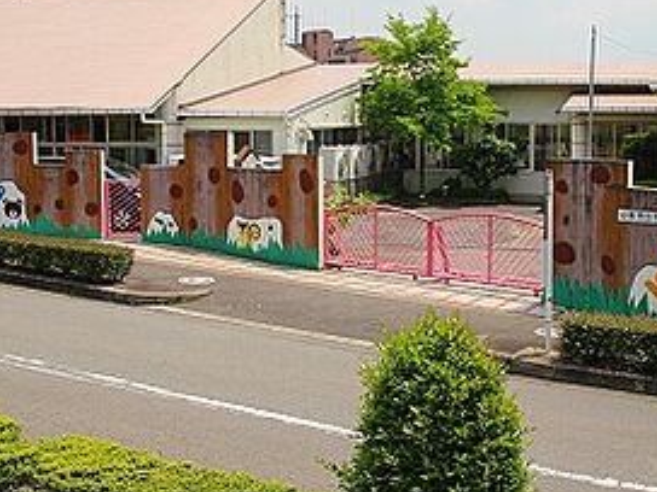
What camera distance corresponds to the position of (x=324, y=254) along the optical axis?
18852 mm

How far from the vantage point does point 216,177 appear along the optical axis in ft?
65.8

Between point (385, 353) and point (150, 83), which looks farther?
point (150, 83)

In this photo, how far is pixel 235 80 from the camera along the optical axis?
100 feet

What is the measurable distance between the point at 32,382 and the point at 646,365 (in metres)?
6.71

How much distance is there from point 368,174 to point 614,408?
2233 centimetres

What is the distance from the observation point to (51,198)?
2161 cm

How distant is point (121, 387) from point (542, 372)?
4.74 meters

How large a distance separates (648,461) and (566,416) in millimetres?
1558

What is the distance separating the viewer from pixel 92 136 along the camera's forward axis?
2760cm

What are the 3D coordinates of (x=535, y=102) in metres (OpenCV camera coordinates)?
(6.74, -4.69, 33.45)

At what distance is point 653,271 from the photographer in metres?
13.6

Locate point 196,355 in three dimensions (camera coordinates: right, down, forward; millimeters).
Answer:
(-1578, 1319, 12798)

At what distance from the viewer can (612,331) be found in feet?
38.6

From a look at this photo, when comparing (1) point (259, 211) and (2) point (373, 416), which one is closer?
(2) point (373, 416)

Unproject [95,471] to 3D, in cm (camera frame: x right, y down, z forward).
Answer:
(-135, 131, 625)

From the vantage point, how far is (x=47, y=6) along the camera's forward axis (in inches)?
1374

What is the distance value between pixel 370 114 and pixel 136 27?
7.45 metres

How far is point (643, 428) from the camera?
10074mm

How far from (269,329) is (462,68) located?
2019 centimetres

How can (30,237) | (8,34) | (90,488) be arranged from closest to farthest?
(90,488), (30,237), (8,34)

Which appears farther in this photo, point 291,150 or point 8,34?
point 8,34

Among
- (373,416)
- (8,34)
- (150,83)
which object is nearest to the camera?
(373,416)
